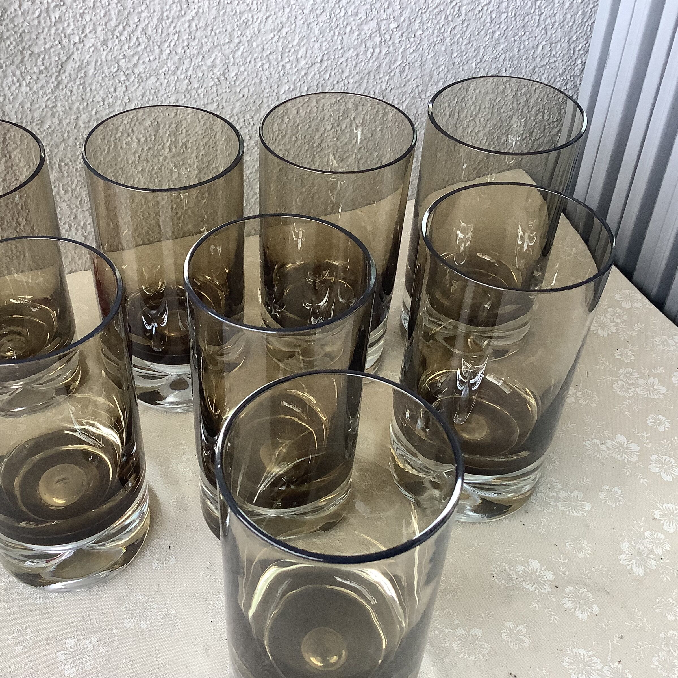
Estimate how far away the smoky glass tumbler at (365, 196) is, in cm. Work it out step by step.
Edges: (403, 112), (367, 366)
Physical size ≈ 13.1 cm
Apparent size = √((403 − 367)² + (366 − 112)²) = 257 px
Focal length ≈ 820 px
Distance from the camera = focal length × physical size / apparent size = 820 × 13.1 / 257 = 41.8 cm
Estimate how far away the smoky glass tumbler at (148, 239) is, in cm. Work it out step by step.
Edges: (164, 104), (156, 406)
Physical size ≈ 15.0 cm
Apparent size = √((164 − 156)² + (406 − 104)²) = 302 px
Distance from the camera = focal length × physical size / apparent size = 820 × 15.0 / 302 = 40.7 cm
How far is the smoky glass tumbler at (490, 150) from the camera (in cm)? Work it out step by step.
Edges: (439, 91), (406, 327)
Physical size ≈ 12.4 cm
Apparent size = √((439 − 406)² + (327 − 91)²) = 238 px
Distance from the camera = focal length × physical size / apparent size = 820 × 12.4 / 238 = 42.7 cm
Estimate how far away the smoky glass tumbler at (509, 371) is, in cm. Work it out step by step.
Edges: (572, 198), (462, 520)
Physical size ≈ 14.9 cm
Apparent size = √((572 − 462)² + (520 − 198)²) = 340 px
Distance from the camera = focal length × physical size / apparent size = 820 × 14.9 / 340 = 35.9 cm
